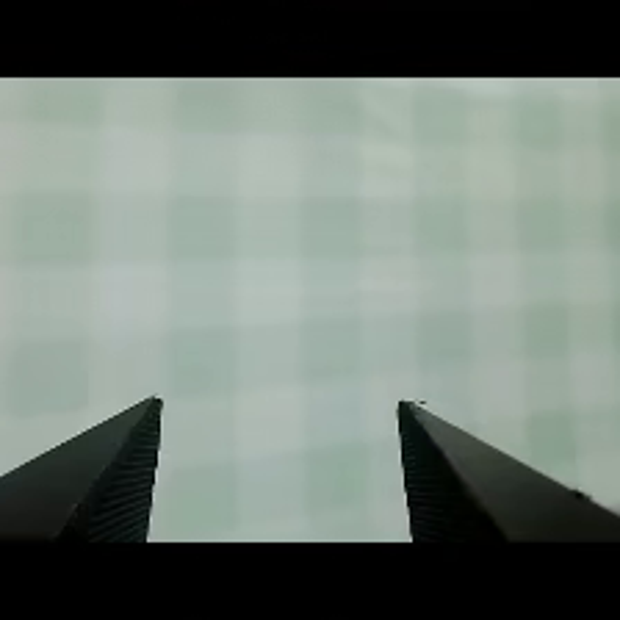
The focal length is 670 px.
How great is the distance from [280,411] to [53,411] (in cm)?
12.1

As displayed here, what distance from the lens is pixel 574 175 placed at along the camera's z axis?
0.463 meters

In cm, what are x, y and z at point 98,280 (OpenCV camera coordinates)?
(-10.0, -2.1, 34.9)

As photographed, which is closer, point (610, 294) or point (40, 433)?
point (40, 433)

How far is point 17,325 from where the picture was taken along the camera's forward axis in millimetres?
334

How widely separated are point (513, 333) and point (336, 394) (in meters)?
0.131

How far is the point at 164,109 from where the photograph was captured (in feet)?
1.214

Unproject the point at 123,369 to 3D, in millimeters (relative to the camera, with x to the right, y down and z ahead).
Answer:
(-87, 26, 349)

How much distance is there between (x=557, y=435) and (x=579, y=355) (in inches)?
2.25

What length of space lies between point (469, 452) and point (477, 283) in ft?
1.131

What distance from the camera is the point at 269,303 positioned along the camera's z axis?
379 millimetres

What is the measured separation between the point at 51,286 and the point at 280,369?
0.131 m

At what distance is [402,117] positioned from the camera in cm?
42.1

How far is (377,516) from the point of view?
391 millimetres

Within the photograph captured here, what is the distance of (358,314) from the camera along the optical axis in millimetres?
397

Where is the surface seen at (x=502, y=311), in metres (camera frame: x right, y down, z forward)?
(0.139, -0.006, 0.432)

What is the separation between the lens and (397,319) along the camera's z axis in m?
0.405

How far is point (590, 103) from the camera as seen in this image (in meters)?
0.474

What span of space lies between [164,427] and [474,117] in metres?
0.282
